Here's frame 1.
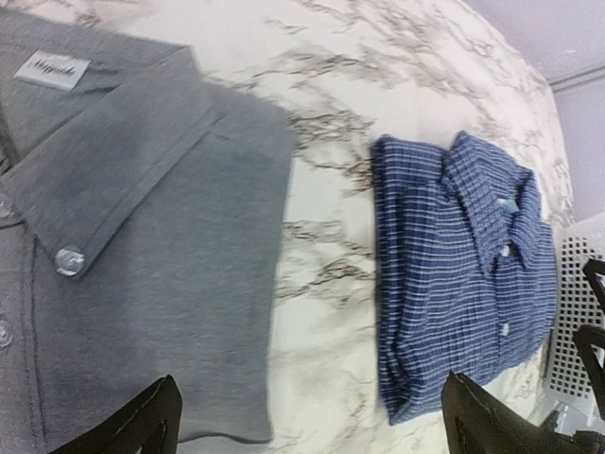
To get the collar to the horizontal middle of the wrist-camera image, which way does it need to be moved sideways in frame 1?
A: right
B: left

B

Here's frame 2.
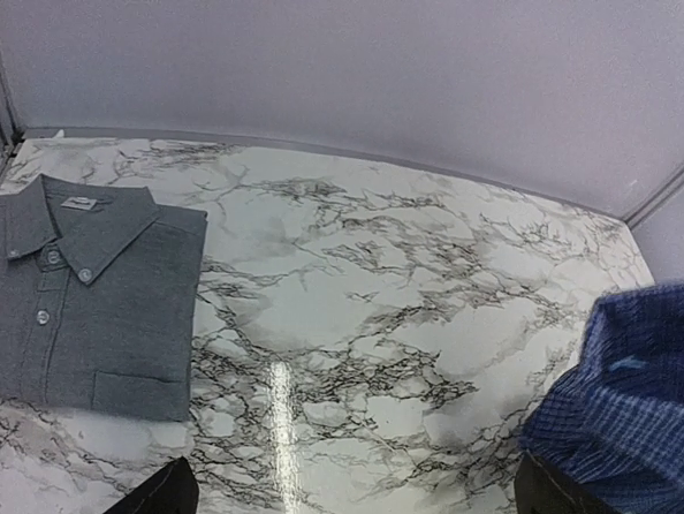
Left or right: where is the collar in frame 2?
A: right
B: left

B

